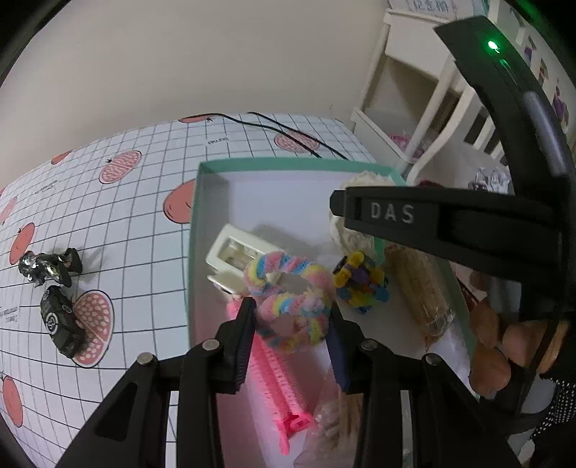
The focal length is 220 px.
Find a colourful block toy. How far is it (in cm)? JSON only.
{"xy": [360, 283], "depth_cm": 14.4}
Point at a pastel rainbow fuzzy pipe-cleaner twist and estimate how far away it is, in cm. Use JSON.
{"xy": [310, 307], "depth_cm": 9.6}
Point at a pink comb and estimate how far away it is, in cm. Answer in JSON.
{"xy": [269, 371], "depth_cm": 11.6}
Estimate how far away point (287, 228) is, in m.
0.203
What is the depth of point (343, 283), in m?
0.151
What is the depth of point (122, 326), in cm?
13.1
